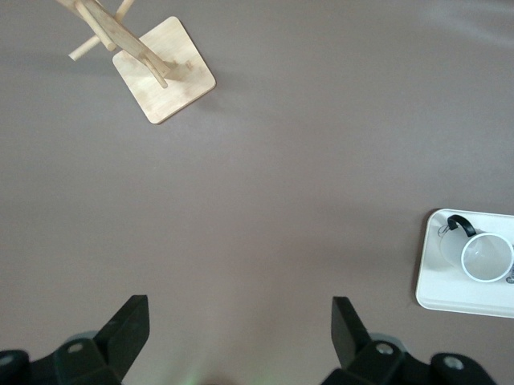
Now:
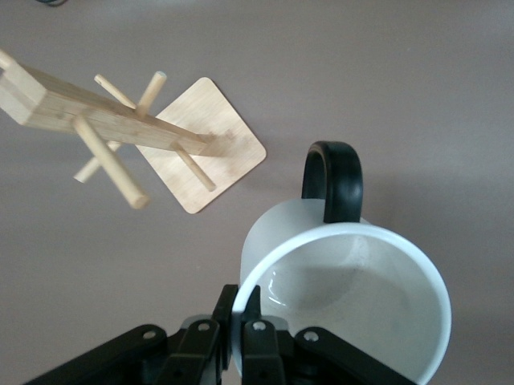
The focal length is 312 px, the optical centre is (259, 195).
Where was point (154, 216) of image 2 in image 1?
[124, 124]
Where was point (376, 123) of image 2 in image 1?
[300, 69]
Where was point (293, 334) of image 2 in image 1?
moved
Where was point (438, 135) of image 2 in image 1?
[344, 84]
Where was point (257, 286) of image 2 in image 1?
moved
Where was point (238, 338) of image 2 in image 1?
on the gripper
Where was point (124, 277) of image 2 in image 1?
[94, 171]
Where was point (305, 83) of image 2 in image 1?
[250, 31]
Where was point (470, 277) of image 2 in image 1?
[355, 193]
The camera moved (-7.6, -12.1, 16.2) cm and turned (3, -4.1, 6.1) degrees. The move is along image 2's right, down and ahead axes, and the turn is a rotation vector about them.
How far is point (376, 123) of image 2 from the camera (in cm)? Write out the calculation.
In image 1: (300, 69)
Lens distortion: small
With the camera's turn undone = (300, 69) rotated by (-3, 4.1, -6.1) degrees = (309, 82)
Shift in x = 309 - 376 = -67 px
Pixels from centre = 309 - 259 = 50 px
Depth = (focal length * move right - pixels from centre * move ahead) / shift = (312 * (-7.6) - 50 * 16.2) / (-67) = (-2371.2 - 810) / (-67) = -3181.2 / (-67) = 47.5 cm
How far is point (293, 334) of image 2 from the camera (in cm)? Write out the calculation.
In image 1: it moved, so can't triangulate
Estimated depth ≈ 18.6 cm
